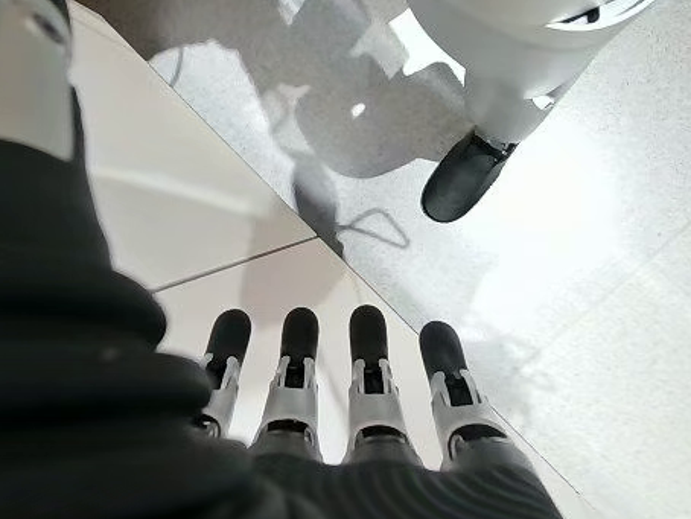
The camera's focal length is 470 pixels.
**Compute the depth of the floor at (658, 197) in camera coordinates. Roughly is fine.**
23 in

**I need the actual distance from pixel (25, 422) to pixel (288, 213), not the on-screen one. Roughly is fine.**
19 in

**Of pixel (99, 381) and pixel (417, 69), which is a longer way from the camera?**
pixel (417, 69)

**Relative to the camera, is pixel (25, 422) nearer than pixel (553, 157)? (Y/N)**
Y

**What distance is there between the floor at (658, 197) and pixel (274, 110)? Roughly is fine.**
19 in

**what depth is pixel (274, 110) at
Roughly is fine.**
25 in

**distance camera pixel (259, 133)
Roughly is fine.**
25 in

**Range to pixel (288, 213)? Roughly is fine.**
21 in

